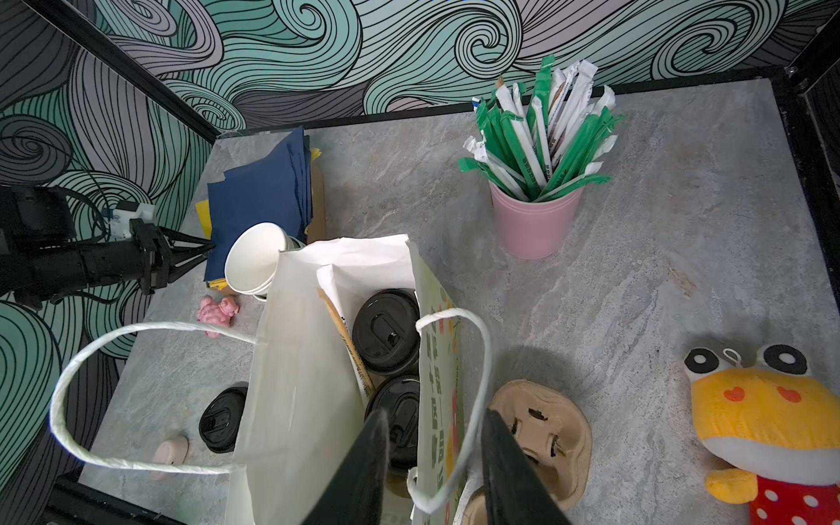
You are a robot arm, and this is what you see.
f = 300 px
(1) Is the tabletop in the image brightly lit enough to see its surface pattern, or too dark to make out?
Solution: Bright enough to see
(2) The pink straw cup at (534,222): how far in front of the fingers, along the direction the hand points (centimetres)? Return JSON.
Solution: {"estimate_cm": 26.2}
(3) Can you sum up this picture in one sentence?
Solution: A robot's wrist camera looks down on a grey table with a white paper bag holding black-lidded cups, a pink tub of wrapped straws, a cardboard drink carrier and a yellow plush toy, in front of a swirly patterned wall.
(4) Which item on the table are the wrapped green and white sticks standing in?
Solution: A pink cup
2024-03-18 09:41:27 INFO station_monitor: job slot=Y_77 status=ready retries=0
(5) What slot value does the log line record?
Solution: Y_77
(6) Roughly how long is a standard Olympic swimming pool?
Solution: 50 metres
